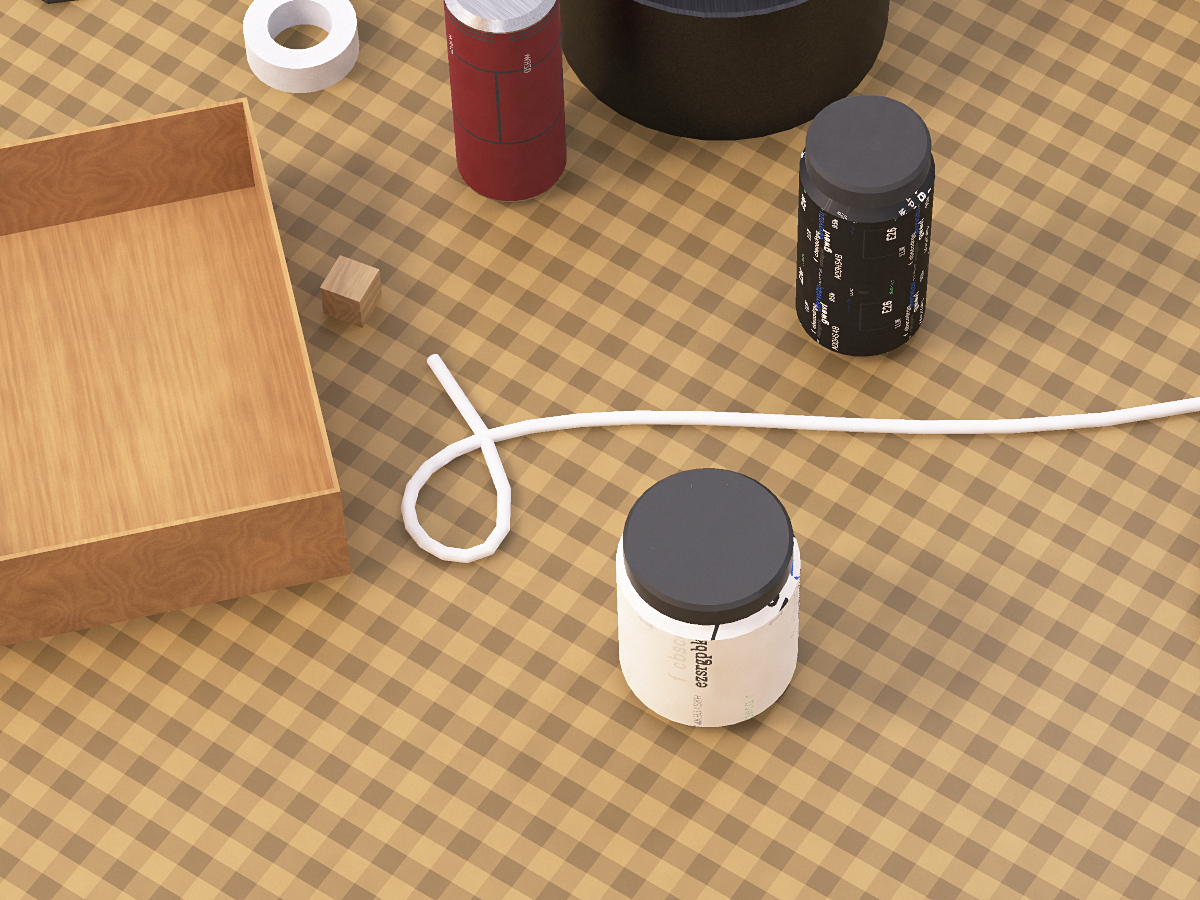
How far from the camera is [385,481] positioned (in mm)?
1915

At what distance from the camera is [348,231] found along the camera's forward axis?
6.550ft

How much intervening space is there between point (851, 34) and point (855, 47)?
14 millimetres

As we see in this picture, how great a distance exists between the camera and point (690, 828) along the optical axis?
71.26 inches

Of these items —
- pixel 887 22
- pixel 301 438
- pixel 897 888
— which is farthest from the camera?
pixel 887 22

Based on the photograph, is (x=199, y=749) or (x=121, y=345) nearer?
(x=199, y=749)

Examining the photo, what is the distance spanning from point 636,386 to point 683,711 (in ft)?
0.614

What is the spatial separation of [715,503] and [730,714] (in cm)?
10.0

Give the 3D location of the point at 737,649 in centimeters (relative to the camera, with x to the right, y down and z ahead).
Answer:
(5.9, 8.5, 178.1)

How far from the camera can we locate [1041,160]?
79.19 inches

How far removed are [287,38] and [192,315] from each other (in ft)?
0.573

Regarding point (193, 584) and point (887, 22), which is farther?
point (887, 22)

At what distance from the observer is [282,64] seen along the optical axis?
6.663ft

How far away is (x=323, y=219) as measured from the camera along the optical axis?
2001 millimetres

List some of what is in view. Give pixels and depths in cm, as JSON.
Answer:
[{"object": "block", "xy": [351, 291], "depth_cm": 195.1}]

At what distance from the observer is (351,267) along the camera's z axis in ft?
6.426

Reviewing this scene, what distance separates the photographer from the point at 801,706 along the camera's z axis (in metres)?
1.843

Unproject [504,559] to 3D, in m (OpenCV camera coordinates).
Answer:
(-0.043, 0.050, 1.890)
